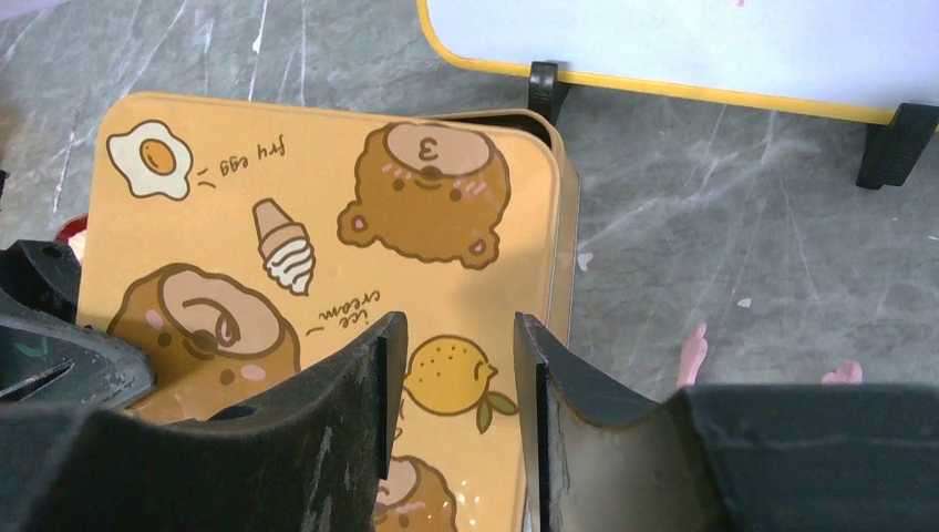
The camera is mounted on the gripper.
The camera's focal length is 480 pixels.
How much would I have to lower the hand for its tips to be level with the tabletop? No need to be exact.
About 11 centimetres
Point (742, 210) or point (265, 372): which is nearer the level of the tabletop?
Point (742, 210)
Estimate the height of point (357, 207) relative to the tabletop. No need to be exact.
About 11 centimetres
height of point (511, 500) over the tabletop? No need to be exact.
About 8 centimetres
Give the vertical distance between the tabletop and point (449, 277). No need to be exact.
About 9 centimetres
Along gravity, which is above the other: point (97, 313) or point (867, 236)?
Point (97, 313)
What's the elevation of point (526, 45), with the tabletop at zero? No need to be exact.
About 4 centimetres
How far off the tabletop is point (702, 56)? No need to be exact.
About 4 centimetres
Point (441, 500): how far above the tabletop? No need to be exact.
About 8 centimetres
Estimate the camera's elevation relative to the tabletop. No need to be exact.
About 25 centimetres
